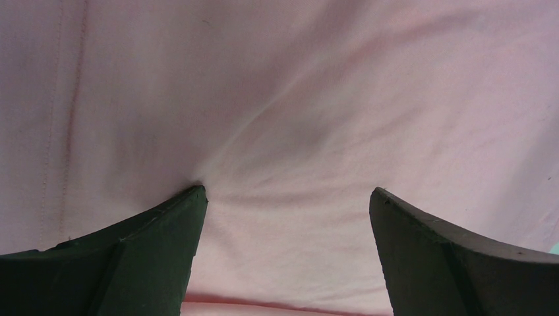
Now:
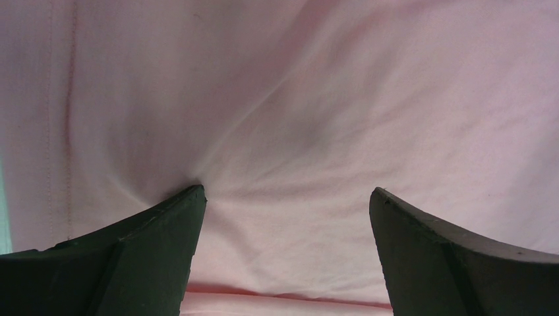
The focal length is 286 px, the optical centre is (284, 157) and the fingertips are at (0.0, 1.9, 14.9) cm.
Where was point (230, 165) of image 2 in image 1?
[232, 170]
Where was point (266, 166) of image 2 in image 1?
[266, 173]
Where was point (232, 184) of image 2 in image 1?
[231, 190]
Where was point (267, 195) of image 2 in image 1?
[264, 202]
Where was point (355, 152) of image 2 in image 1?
[350, 164]
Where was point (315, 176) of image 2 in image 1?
[311, 185]
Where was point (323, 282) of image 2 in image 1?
[309, 291]
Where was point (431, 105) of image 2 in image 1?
[420, 122]
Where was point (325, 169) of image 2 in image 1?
[321, 179]
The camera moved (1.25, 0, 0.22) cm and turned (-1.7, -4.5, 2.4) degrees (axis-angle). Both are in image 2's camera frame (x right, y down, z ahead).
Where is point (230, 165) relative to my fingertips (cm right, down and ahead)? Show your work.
Match in image 1: (232, 170)
Lens distortion: small
With the camera's turn undone = (232, 170) rotated by (1.7, 4.5, -2.4) degrees = (255, 163)
Shift in x = 255 − 230 = 25 px
Pixels from centre = 255 − 284 = -29 px
Depth = (focal length × move right − pixels from centre × move ahead) ÷ shift = (286 × 1.25 − (-29) × 0.22) ÷ 25 = (357.5 − (-6.38)) ÷ 25 = 363.88 ÷ 25 = 14.6 cm
Right of the camera = (x − centre x) × depth ÷ focal length = (230 − 284) × 14.6 ÷ 286 = -2.8 cm
Down from the camera = (y − centre y) × depth ÷ focal length = (165 − 157) × 14.6 ÷ 286 = 0.4 cm
From the fingertips = (right, down, depth) − fingertips = (-2.8, 0.4, 14.6) − (0.0, 1.9, 14.9) = (-2.8, -1.5, -0.3) cm
Between the fingers? maybe
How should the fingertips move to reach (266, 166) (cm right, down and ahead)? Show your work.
Match in image 1: (266, 173)
Lens distortion: small
With the camera's turn undone = (266, 173) rotated by (1.7, 4.5, -2.4) degrees = (289, 165)
Shift in x = 289 − 266 = 23 px
Pixels from centre = 289 − 284 = 5 px
Depth = (focal length × move right − pixels from centre × move ahead) ÷ shift = (286 × 1.25 − 5 × 0.22) ÷ 23 = (357.5 − 1.1) ÷ 23 = 356.4 ÷ 23 = 15.5 cm
Right of the camera = (x − centre x) × depth ÷ focal length = (266 − 284) × 15.5 ÷ 286 = -1.0 cm
Down from the camera = (y − centre y) × depth ÷ focal length = (166 − 157) × 15.5 ÷ 286 = 0.5 cm
From the fingertips = (right, down, depth) − fingertips = (-1.0, 0.5, 15.5) − (0.0, 1.9, 14.9) = (-1.0, -1.4, 0.6) cm
Between the fingers? no
